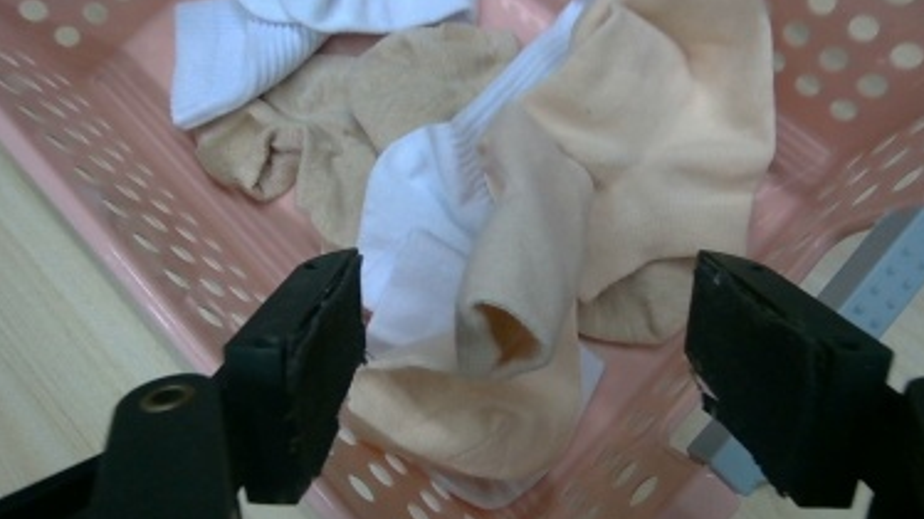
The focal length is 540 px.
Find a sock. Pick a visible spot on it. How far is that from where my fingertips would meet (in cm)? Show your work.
Where the fingertips would meet: pixel (520, 282), depth ≈ 11.2 cm
Sock: pixel (240, 50), depth ≈ 22.1 cm
Ahead = object depth − fingertip depth = 22.1 − 11.2 = 10.9 cm
Right of the fingertips ≈ -10.7 cm
Down from the fingertips ≈ -9.0 cm
Straight-line distance = √(ahead² + right² + down²) = √(10.9² + (-10.7)² + (-9.0)²) = 17.7 cm
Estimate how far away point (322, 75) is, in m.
0.226
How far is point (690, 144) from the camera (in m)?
0.188
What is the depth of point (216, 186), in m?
0.224
